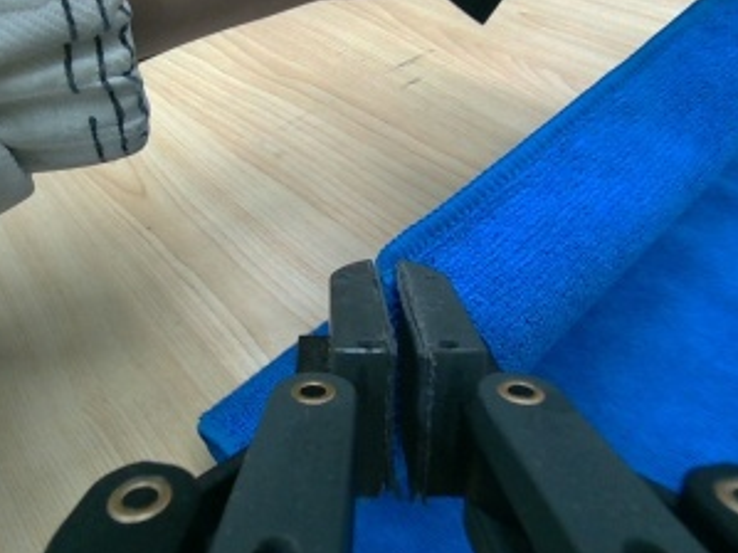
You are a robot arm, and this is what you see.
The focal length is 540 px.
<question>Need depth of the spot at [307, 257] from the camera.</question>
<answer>I'd say 24.3 cm.</answer>
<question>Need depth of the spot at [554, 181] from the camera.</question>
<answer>I'd say 13.6 cm.</answer>
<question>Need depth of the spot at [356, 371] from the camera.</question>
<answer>I'd say 7.7 cm.</answer>
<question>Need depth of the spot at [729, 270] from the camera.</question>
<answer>I'd say 21.3 cm.</answer>
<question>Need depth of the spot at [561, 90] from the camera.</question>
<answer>I'd say 31.9 cm.</answer>
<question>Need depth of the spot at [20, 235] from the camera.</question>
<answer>I'd say 26.4 cm.</answer>
